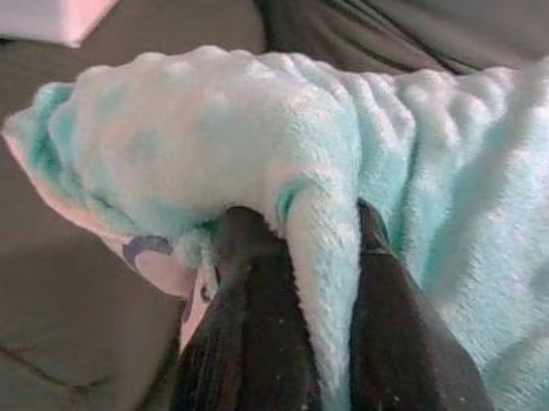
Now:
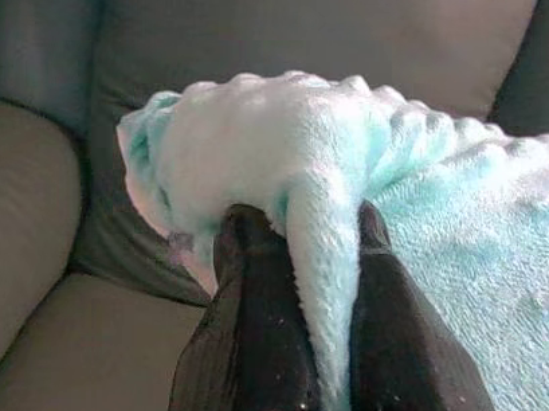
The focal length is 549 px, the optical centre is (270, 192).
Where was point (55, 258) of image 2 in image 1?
hidden
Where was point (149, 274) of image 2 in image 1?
hidden
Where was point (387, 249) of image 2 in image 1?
on the gripper
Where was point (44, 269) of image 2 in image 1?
hidden
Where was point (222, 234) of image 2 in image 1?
on the gripper
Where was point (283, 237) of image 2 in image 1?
on the gripper
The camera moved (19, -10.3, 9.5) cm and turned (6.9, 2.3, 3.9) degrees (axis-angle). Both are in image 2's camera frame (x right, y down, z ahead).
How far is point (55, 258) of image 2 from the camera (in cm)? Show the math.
Match in image 1: hidden, so can't triangulate
Estimated depth ≈ 65.4 cm
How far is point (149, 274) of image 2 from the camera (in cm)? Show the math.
Match in image 1: hidden, so can't triangulate
Estimated depth ≈ 67.3 cm
